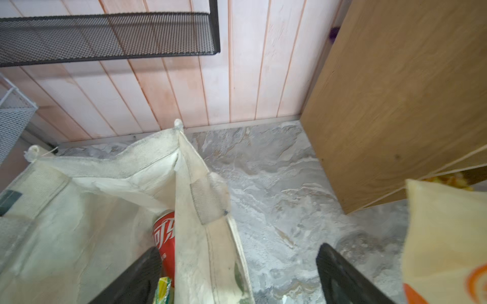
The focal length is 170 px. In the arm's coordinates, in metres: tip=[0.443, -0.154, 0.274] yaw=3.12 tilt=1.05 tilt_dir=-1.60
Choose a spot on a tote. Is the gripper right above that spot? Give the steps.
Tote: pixel (79, 223)
Spot straight below the gripper: (236, 263)
Gap right in the picture: about -0.162 m
Gap up in the picture: about 0.036 m
Picture right, in the arm's axes = (cos(yaw), sin(yaw)) = (cos(3.12), sin(3.12)) = (-1.000, 0.022)
Picture up, in the arm's axes = (-sin(yaw), cos(yaw)) = (-0.022, -1.000)
Move = gap right * picture right + gap up * picture up = -0.162 * (-1.000, 0.022) + 0.036 * (-0.022, -1.000) = (0.161, -0.040) m
Goal = tip + move = (0.443, -0.154) + (0.161, -0.040) = (0.604, -0.194) m
Length of the move = sqrt(0.161^2 + (-0.040)^2) = 0.166 m
Lined up (within 0.02 m)? 0.166 >= 0.02, so no
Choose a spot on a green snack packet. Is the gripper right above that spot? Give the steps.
Green snack packet: pixel (163, 289)
Spot straight below the gripper: (236, 263)
Gap right in the picture: about -0.079 m
Gap up in the picture: about -0.019 m
Picture right, in the arm's axes = (cos(yaw), sin(yaw)) = (cos(3.12), sin(3.12)) = (-1.000, 0.022)
Picture up, in the arm's axes = (-sin(yaw), cos(yaw)) = (-0.022, -1.000)
Move = gap right * picture right + gap up * picture up = -0.079 * (-1.000, 0.022) + (-0.019) * (-0.022, -1.000) = (0.079, 0.017) m
Goal = tip + move = (0.443, -0.154) + (0.079, 0.017) = (0.522, -0.137) m
Length of the move = sqrt(0.079^2 + 0.017^2) = 0.081 m
Lined up (within 0.02 m)? 0.081 >= 0.02, so no
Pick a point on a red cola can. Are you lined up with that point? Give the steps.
Red cola can: pixel (164, 236)
Spot straight below the gripper: (236, 263)
Gap right in the picture: about -0.109 m
Gap up in the picture: about 0.041 m
Picture right, in the arm's axes = (cos(yaw), sin(yaw)) = (cos(3.12), sin(3.12)) = (-1.000, 0.022)
Picture up, in the arm's axes = (-sin(yaw), cos(yaw)) = (-0.022, -1.000)
Move = gap right * picture right + gap up * picture up = -0.109 * (-1.000, 0.022) + 0.041 * (-0.022, -1.000) = (0.108, -0.043) m
Goal = tip + move = (0.443, -0.154) + (0.108, -0.043) = (0.551, -0.197) m
Length of the move = sqrt(0.108^2 + (-0.043)^2) = 0.116 m
Lined up (within 0.02 m)? 0.116 >= 0.02, so no
